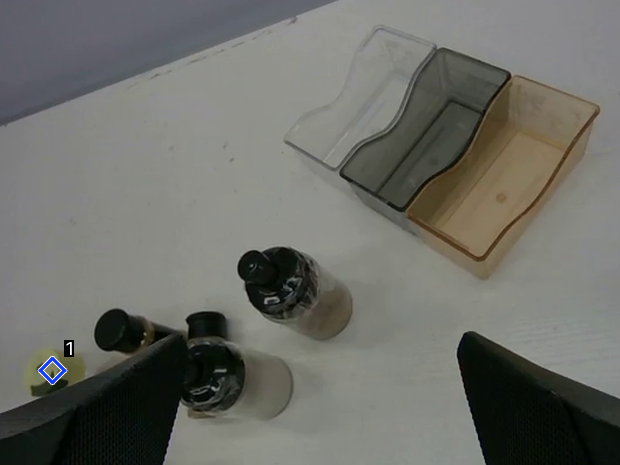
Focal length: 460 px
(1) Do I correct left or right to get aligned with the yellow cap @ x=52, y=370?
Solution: left
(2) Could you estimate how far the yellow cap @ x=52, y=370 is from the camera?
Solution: approx. 17.0 inches
